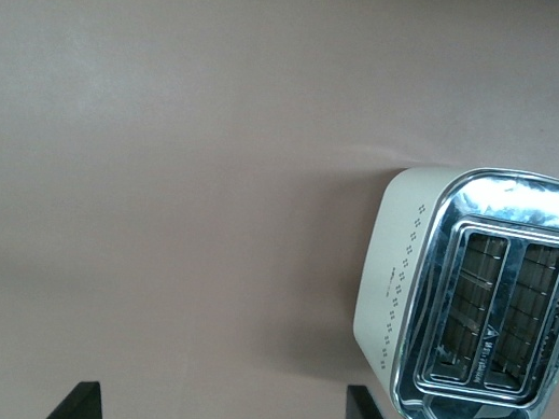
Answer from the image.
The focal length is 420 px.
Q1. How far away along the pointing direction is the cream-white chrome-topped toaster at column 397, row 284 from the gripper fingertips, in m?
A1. 0.239 meters.

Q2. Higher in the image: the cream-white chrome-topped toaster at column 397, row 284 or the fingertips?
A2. The cream-white chrome-topped toaster at column 397, row 284.

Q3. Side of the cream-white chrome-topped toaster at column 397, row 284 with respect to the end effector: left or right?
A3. Right.

